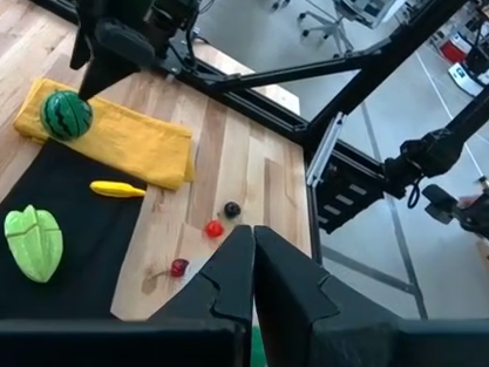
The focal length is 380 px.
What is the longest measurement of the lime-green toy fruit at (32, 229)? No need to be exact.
7 centimetres
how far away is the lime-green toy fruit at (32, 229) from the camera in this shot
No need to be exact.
37 centimetres
